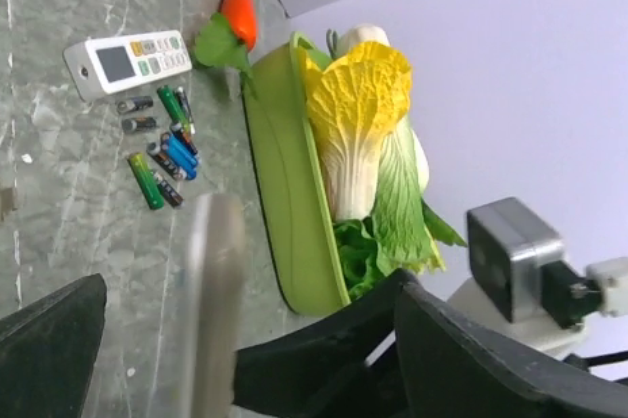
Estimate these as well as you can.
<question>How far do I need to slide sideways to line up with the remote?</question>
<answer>10.1 centimeters left</answer>
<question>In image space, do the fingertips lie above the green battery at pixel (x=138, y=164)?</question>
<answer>no</answer>
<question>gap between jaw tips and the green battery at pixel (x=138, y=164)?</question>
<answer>25.3 centimeters</answer>
